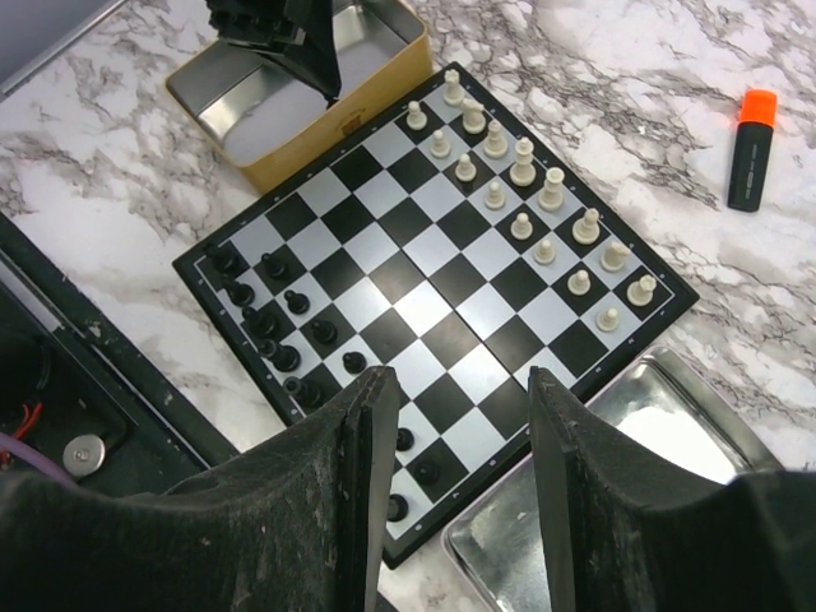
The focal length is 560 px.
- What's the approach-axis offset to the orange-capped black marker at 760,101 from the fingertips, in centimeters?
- 33.4 centimeters
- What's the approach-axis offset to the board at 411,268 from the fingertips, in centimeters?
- 20.6 centimeters
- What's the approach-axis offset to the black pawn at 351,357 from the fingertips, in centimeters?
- 13.9 centimeters
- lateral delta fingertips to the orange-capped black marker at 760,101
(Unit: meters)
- right by 0.234 meters
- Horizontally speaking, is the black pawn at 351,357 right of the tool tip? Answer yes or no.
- no
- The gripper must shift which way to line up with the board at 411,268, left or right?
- left
